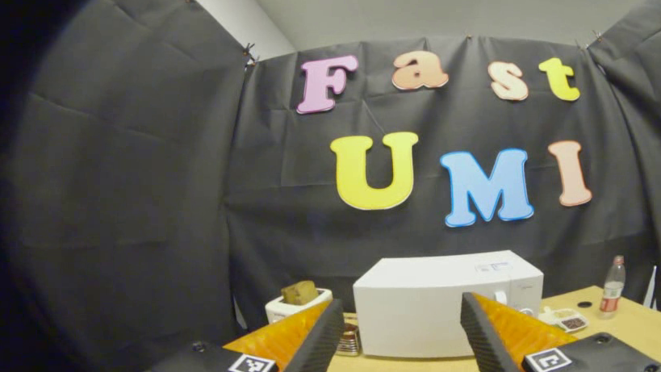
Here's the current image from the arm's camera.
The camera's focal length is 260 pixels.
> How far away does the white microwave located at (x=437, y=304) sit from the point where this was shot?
Roughly 0.49 m
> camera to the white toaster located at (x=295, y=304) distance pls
Roughly 0.68 m
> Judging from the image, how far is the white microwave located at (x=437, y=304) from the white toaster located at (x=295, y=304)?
Roughly 0.41 m
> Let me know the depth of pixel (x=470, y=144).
Roughly 0.92 m
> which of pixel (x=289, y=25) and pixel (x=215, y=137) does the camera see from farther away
Pixel (x=289, y=25)
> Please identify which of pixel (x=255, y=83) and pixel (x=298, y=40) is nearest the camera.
Pixel (x=255, y=83)
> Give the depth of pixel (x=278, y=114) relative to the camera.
Roughly 1.22 m
